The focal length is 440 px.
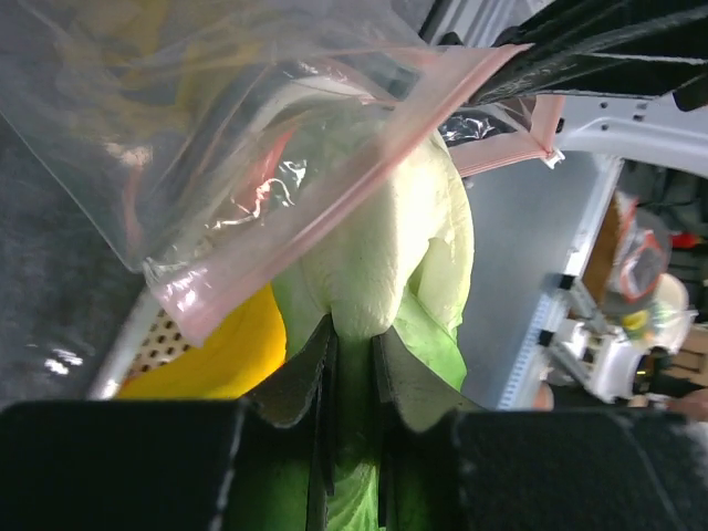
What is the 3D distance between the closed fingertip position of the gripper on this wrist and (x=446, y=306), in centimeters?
4.1

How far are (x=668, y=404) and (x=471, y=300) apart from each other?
1.987ft

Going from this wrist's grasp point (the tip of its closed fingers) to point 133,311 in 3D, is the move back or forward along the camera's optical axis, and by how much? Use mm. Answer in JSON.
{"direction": "forward", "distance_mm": 165}

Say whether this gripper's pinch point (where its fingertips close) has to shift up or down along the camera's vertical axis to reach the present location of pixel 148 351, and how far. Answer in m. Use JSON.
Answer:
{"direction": "down", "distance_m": 0.044}

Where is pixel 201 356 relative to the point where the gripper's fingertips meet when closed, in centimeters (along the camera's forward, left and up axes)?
(13.7, 10.3, -4.1)

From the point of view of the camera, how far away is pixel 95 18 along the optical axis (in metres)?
0.270

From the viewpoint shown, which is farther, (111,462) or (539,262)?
(539,262)

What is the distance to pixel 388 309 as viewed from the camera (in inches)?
4.75

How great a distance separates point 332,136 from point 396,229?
3.9 centimetres

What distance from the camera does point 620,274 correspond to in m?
1.304

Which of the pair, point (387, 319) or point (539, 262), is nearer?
point (387, 319)

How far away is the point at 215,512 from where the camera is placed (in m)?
0.034

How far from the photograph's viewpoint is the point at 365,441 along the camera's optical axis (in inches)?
4.36

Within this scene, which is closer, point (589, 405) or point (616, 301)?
point (589, 405)

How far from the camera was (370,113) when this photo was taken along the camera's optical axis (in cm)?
13.7

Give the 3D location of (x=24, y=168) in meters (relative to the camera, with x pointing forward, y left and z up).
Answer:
(0.260, 0.203, 0.060)

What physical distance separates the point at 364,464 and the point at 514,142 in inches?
12.53

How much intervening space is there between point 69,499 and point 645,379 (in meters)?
1.101

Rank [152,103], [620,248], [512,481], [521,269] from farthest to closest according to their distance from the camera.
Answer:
[620,248] → [521,269] → [152,103] → [512,481]

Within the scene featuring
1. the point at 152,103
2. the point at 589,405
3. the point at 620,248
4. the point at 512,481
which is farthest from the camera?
the point at 620,248

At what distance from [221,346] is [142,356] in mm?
74

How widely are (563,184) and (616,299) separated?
2.421ft

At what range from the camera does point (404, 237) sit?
127mm

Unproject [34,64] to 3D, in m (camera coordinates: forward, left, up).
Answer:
(0.255, 0.193, 0.120)

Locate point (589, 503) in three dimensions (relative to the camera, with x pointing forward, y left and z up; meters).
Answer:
(0.029, -0.016, -0.016)

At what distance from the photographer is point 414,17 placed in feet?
1.480

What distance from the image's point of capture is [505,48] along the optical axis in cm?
13.9
